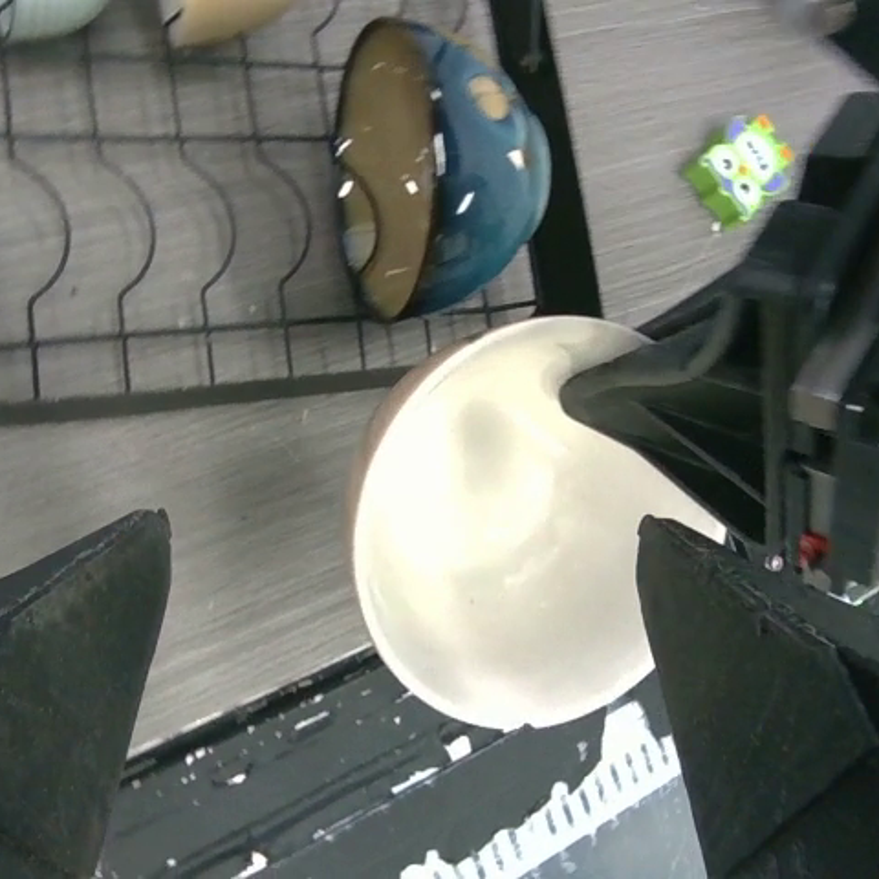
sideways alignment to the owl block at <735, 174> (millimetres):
right 200
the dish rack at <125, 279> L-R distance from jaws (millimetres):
left 129
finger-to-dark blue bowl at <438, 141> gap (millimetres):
181
